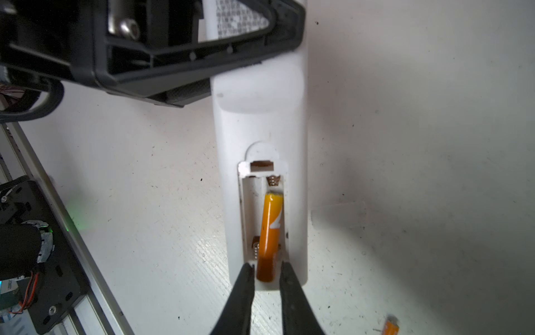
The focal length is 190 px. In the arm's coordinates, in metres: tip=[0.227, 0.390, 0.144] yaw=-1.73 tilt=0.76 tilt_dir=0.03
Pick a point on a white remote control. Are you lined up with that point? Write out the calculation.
White remote control: at (260, 121)
Going straight down, the gripper lands at: (266, 269)
Error right in the image ~ 0.004 m
Error up in the image ~ 0.066 m
Image right, in the arm's axes = (cos(yaw), sin(yaw)) = (cos(-1.73), sin(-1.73)) = (-0.159, -0.987)
Image up, in the arm's axes = (-sin(yaw), cos(yaw)) = (0.987, -0.159)
Move = error right * image right + error up * image up = 0.004 * (-0.159, -0.987) + 0.066 * (0.987, -0.159) = (0.065, -0.014) m
Goal = tip + move = (0.227, 0.390) + (0.065, -0.014) = (0.292, 0.376) m
Distance to move = sqrt(0.065**2 + (-0.014)**2) = 0.066 m
Lined up (within 0.02 m)? 0.066 >= 0.02, so no
